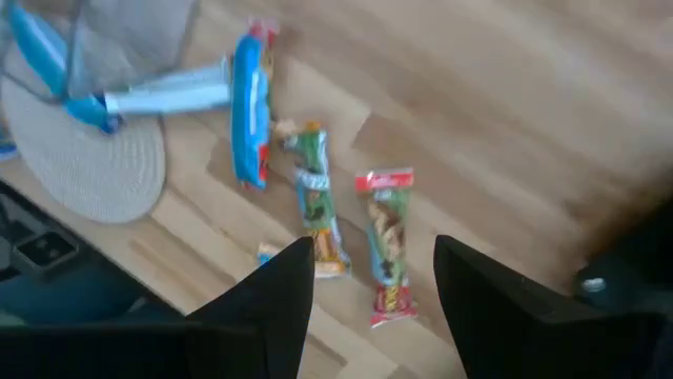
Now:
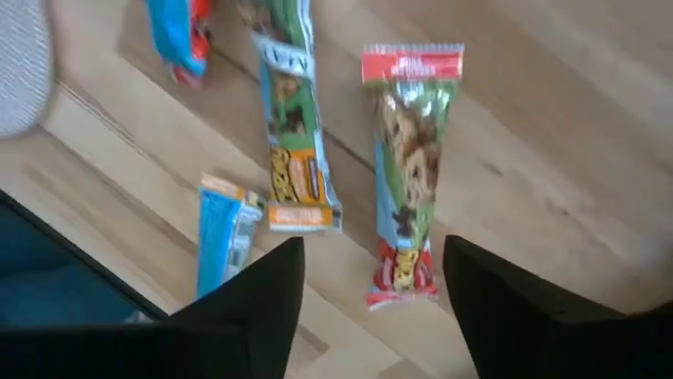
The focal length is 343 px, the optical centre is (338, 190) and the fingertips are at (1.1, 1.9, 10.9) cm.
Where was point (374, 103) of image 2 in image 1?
[365, 203]
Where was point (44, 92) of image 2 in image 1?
[156, 194]
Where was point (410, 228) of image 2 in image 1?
[391, 273]
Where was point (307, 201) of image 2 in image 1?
[328, 259]
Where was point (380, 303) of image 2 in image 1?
[378, 323]
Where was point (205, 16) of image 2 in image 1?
[266, 158]
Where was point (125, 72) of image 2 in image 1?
[211, 183]
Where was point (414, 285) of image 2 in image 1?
[399, 309]
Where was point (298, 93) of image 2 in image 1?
[320, 198]
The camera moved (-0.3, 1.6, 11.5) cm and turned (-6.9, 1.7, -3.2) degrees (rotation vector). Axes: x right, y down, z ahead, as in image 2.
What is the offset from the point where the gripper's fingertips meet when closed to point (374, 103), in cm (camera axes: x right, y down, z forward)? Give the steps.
In image 1: (365, 203)
Lens distortion: small
Without the rotation = (365, 203) rotated by (6.9, -1.7, 3.2) degrees = (355, 163)
Parallax in y = 163 − 103 = 60 px
Pixels from centre = 163 − 190 = -27 px
Depth = (focal length × move down − pixels from centre × move ahead) / parallax = (343 × 1.6 − (-27) × 11.5) / 60 = (548.8 − (-310.5)) / 60 = 859.3 / 60 = 14.3 cm
Right of the camera = (x − centre x) × depth / focal length = (374 − 338) × 14.3 / 343 = 1.5 cm
Down from the camera = (y − centre y) × depth / focal length = (103 − 190) × 14.3 / 343 = -3.6 cm
From the fingertips = (right, down, depth) − fingertips = (1.5, -3.6, 14.3) − (1.1, 1.9, 10.9) = (0.4, -5.5, 3.4) cm
If I closed now, would that point be between the fingertips? no
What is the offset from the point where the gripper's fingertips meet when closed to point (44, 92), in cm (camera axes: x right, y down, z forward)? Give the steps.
In image 1: (156, 194)
Lens distortion: small
Without the rotation = (156, 194) rotated by (6.9, -1.7, 3.2) degrees = (142, 142)
Parallax in x = 142 − 44 = 98 px
Pixels from centre = 142 − 338 = -196 px
Depth = (focal length × move right − pixels from centre × move ahead) / parallax = (343 × (-0.3) − (-196) × 11.5) / 98 = (-102.9 − (-2254)) / 98 = 2151.1 / 98 = 21.9 cm
Right of the camera ≈ -19.1 cm
Down from the camera ≈ -6.4 cm
From the fingertips = (right, down, depth) − fingertips = (-19.1, -6.4, 21.9) − (1.1, 1.9, 10.9) = (-20.2, -8.3, 11.0) cm
If I closed now, would that point be between the fingertips? no
